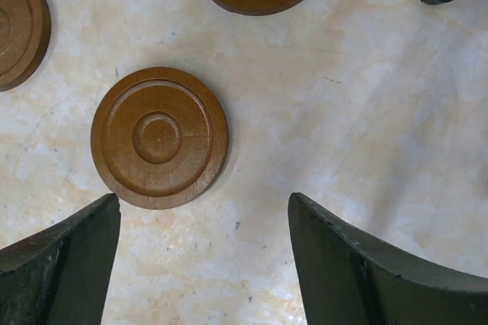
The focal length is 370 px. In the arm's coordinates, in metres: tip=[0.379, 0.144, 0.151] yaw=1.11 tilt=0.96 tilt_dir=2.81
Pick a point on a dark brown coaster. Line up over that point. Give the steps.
Dark brown coaster: at (159, 130)
Going straight down, the gripper lands at: (238, 191)
Offset right in the image ≈ -0.061 m
Offset up in the image ≈ 0.047 m
Image right, in the arm's axes = (cos(yaw), sin(yaw)) = (cos(1.11), sin(1.11)) = (0.445, 0.896)
Image up, in the arm's axes = (-sin(yaw), cos(yaw)) = (-0.896, 0.445)
Move = offset right × image right + offset up × image up = -0.061 × (0.445, 0.896) + 0.047 × (-0.896, 0.445) = (-0.069, -0.034) m
Goal = tip + move = (0.379, 0.144) + (-0.069, -0.034) = (0.310, 0.110) m
Length of the move = √((-0.069)² + (-0.034)²) = 0.077 m
Already lined up (within 0.02 m)? 0.077 ≥ 0.02, so no
